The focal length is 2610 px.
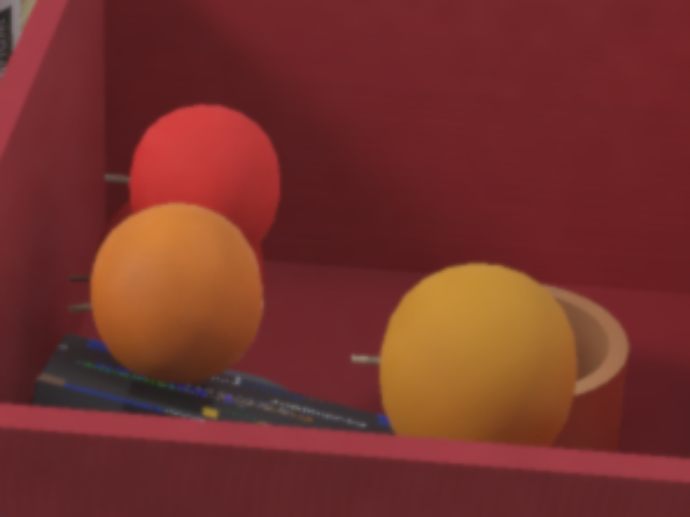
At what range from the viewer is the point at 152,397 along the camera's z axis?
35.60 inches

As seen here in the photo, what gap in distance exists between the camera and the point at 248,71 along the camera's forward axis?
1172mm

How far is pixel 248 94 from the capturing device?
1.178 meters

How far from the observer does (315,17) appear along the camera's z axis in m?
1.155

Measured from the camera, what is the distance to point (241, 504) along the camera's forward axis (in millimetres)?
813

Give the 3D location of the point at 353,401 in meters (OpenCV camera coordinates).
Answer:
(0.004, 0.062, 1.123)

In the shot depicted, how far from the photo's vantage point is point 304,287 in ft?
3.944

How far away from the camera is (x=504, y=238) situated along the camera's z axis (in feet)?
3.949

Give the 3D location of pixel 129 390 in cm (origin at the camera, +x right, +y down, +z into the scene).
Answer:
(-7.5, 4.6, 90.5)

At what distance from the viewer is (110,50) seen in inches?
46.16

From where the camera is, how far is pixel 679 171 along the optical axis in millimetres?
1177
